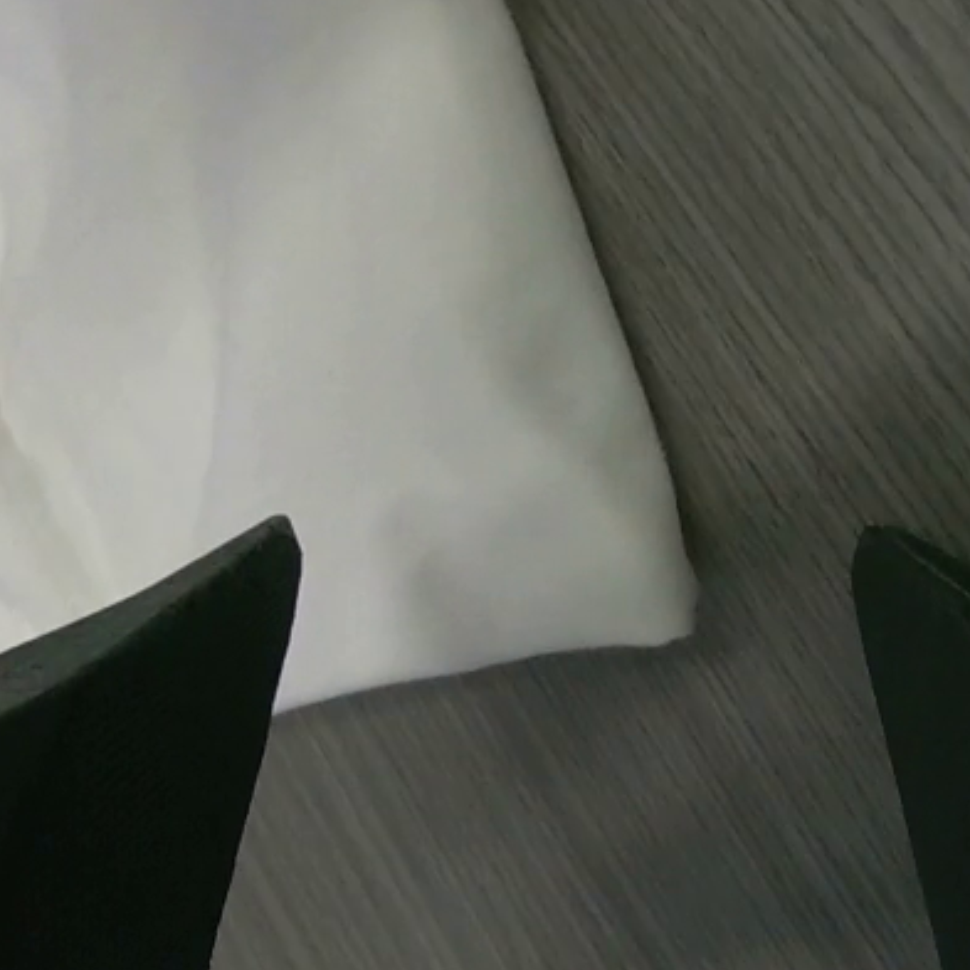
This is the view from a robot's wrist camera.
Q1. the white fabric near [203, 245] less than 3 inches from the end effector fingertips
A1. No.

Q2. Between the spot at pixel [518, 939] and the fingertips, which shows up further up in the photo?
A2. The fingertips.

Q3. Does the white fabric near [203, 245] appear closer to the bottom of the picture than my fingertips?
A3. No.

